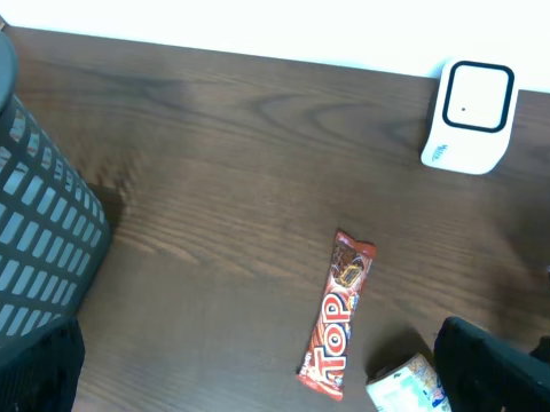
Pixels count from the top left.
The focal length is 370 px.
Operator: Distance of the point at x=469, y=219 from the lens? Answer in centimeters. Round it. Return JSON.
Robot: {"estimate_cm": 48}
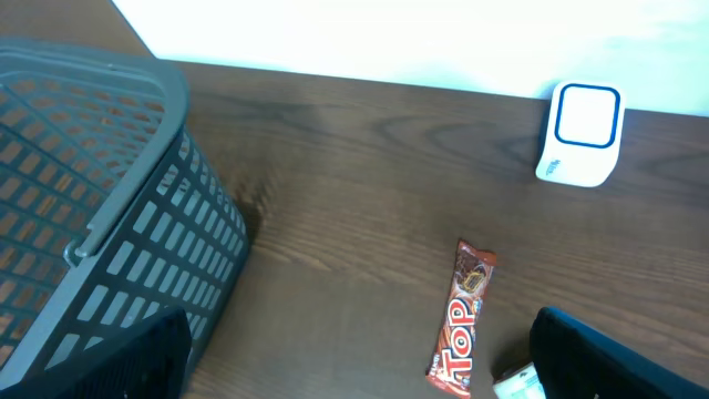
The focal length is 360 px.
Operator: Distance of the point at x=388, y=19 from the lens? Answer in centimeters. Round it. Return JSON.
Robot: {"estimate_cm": 54}
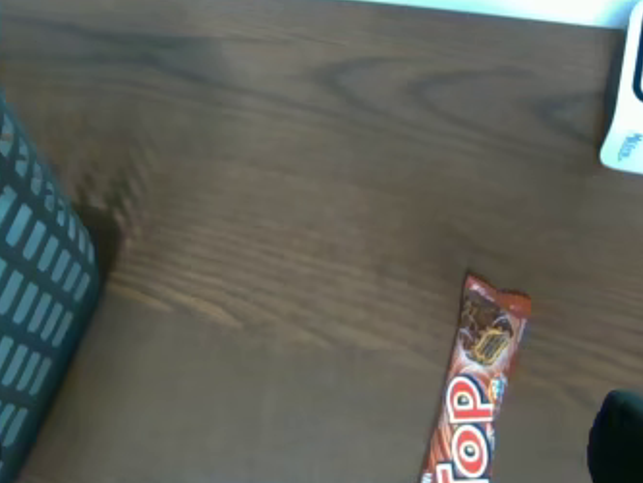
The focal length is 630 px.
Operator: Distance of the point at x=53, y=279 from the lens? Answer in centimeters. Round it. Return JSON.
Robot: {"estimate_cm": 42}
